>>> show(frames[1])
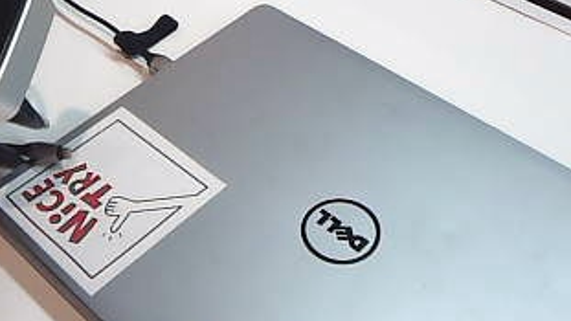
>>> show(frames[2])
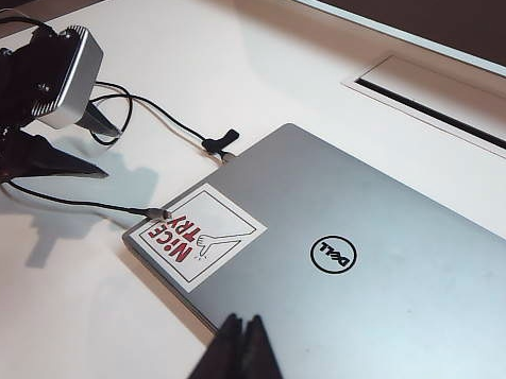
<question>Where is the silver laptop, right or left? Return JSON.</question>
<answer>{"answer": "right"}</answer>
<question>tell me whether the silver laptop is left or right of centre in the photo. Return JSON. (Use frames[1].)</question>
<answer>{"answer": "right"}</answer>
